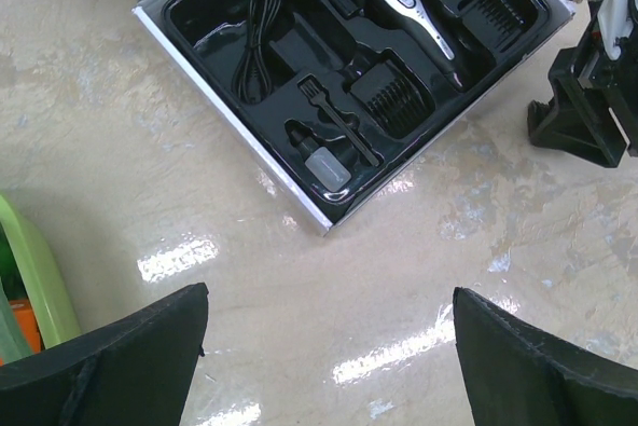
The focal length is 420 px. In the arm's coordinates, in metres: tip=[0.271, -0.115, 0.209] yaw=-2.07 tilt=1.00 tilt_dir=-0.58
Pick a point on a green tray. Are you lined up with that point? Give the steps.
Green tray: at (58, 325)
Spot straight below the gripper: (308, 289)
Offset right in the picture ≈ -0.149 m
Offset up in the picture ≈ -0.021 m
Picture right, in the arm's axes = (cos(yaw), sin(yaw)) = (cos(-2.07), sin(-2.07)) = (-0.479, -0.878)
Picture up, in the arm's axes = (-sin(yaw), cos(yaw)) = (0.878, -0.479)
Move = offset right × picture right + offset up × picture up = -0.149 × (-0.479, -0.878) + (-0.021) × (0.878, -0.479) = (0.053, 0.141) m
New position = tip + move = (0.271, -0.115) + (0.053, 0.141) = (0.324, 0.026) m
Distance to move = √(0.053² + 0.141²) = 0.151 m
Lined up (within 0.02 m)? 0.151 ≥ 0.02, so no
